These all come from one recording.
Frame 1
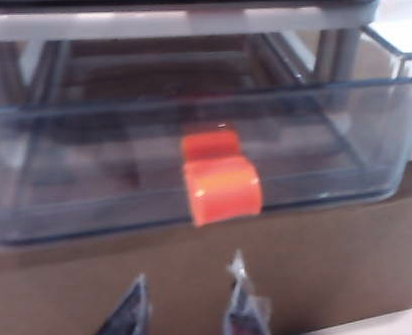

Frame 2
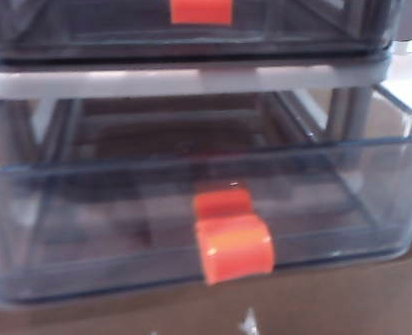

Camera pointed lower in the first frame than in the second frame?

yes

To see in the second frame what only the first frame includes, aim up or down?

down

